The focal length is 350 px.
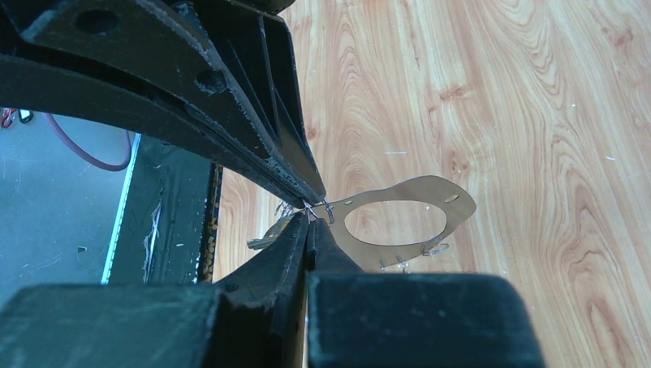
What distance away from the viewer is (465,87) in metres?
0.39

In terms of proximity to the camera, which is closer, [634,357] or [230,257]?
[634,357]

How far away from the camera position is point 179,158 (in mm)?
453

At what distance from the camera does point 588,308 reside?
289 millimetres

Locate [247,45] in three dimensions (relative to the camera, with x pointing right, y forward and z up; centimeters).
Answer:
(-2.9, 12.8, 5.1)

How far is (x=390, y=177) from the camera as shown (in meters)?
0.38

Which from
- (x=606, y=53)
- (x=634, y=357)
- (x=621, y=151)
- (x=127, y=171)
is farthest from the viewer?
(x=127, y=171)

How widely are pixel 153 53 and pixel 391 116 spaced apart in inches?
13.61

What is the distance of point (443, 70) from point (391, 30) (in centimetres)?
9.5

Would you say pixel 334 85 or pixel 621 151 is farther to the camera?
pixel 334 85

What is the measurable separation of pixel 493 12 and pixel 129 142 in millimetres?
497

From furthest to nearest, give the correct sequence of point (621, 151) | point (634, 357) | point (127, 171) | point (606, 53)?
point (127, 171) > point (606, 53) > point (621, 151) > point (634, 357)

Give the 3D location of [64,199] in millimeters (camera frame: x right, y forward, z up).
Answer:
(-363, 478, -22)

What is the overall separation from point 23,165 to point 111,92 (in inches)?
23.54

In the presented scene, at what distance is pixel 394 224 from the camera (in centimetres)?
35.5

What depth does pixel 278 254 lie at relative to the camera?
0.10 m

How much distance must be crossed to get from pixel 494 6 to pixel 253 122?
1.430 ft

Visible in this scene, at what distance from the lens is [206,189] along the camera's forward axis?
1.408ft

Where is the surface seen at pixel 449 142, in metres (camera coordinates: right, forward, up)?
(0.133, 0.374, 0.045)

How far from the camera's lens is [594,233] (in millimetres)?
308

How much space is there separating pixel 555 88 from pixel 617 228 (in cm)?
15.4

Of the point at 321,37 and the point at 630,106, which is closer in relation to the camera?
the point at 630,106

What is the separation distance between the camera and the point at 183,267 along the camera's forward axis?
39.6 cm
